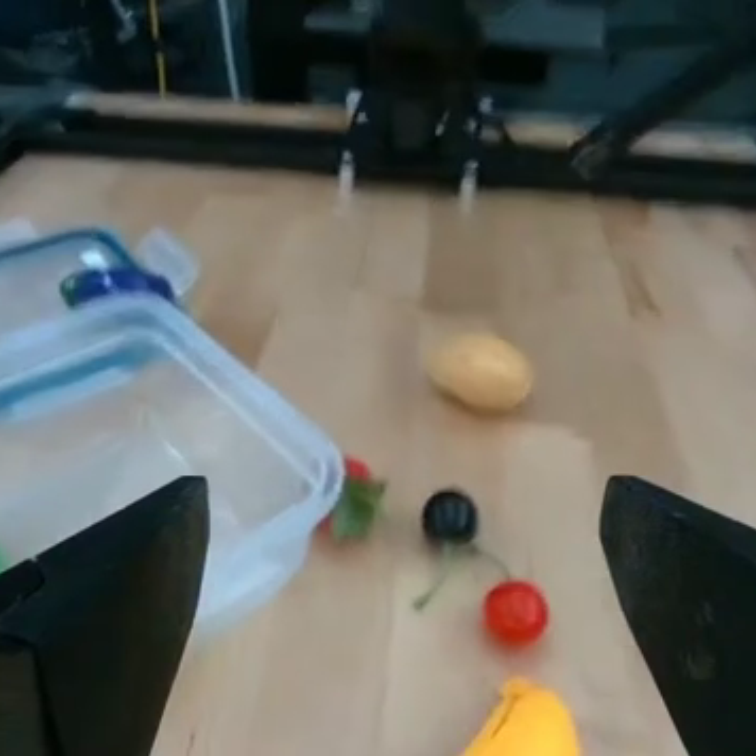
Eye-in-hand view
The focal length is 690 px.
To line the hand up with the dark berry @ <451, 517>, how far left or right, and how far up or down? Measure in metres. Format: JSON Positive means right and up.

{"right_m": 0.039, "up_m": -0.098}

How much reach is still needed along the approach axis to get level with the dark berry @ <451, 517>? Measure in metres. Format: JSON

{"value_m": 0.166}

